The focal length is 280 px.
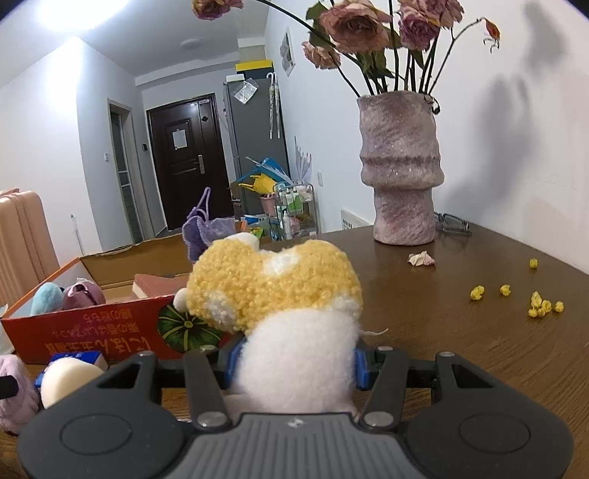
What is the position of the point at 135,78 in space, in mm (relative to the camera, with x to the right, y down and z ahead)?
(-2512, -2646, 3491)

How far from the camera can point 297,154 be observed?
2.350 metres

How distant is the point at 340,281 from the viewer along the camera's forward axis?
12.3cm

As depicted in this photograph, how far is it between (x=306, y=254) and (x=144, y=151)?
462.5 centimetres

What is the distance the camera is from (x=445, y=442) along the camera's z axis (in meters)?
0.040

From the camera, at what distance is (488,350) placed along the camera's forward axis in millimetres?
182

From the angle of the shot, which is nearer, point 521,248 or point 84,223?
point 521,248

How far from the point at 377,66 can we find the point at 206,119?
4466mm

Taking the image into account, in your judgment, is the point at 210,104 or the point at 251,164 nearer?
the point at 251,164

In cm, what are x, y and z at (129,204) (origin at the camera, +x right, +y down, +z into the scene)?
(-218.3, -51.5, 331.9)

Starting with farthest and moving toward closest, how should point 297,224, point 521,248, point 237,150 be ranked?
point 237,150, point 297,224, point 521,248

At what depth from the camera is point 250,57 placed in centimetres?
311.8

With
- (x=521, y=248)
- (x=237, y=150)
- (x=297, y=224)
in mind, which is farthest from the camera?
(x=237, y=150)

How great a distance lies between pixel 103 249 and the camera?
2.335 metres

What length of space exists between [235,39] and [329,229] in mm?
3252

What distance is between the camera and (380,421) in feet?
0.169

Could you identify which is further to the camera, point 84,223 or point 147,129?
point 147,129

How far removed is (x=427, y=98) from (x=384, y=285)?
285mm

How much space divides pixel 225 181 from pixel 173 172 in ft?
2.918

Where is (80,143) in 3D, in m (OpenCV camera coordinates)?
(-2.016, -0.977, 2.021)

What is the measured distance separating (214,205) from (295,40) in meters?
3.350

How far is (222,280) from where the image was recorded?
0.136m

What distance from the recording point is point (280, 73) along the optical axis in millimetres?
2373
